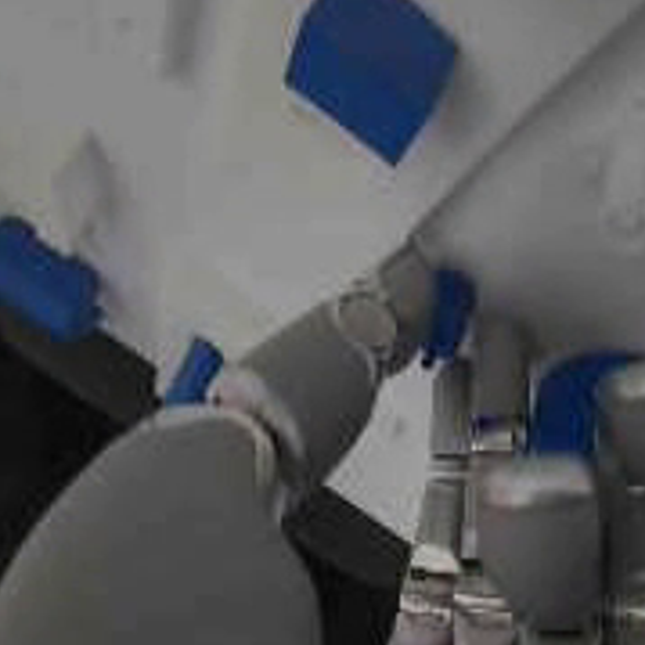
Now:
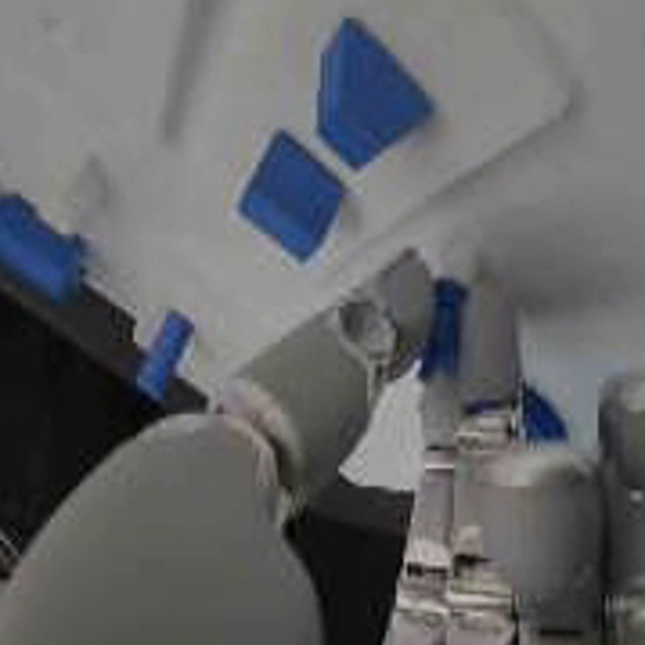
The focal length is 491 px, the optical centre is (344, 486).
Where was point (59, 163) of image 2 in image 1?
[54, 153]
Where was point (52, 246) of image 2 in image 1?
[56, 276]
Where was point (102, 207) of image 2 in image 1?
[108, 210]
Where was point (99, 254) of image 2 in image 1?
[111, 285]
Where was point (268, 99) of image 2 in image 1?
out of view
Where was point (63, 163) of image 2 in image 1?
[58, 150]
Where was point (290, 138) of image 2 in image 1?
out of view
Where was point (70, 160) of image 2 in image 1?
[65, 143]
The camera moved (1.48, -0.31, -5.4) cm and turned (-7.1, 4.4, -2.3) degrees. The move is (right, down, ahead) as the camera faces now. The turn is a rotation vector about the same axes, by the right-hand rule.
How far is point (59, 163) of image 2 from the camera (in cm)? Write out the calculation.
In image 1: (54, 153)
Lens distortion: too large to triangulate
Depth by eye ≈ 17.2 cm
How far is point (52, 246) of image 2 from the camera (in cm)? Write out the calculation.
In image 1: (56, 276)
Lens distortion: too large to triangulate
Depth by eye ≈ 23.6 cm
